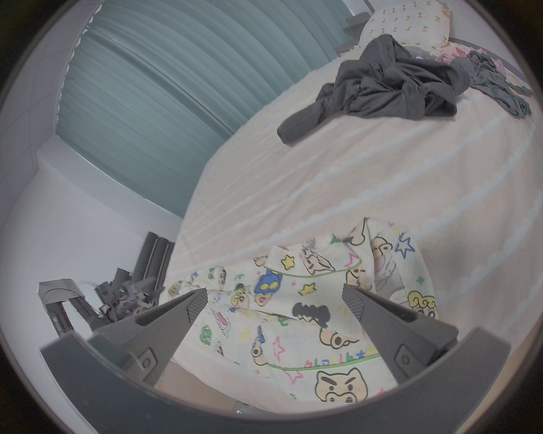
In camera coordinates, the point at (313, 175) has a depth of 10.9 in.
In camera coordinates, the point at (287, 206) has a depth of 11.4 in.
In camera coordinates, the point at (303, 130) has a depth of 13.6 in.
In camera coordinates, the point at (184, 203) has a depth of 80.3 in.
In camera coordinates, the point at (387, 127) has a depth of 7.9 in.
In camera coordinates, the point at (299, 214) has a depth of 10.1 in.
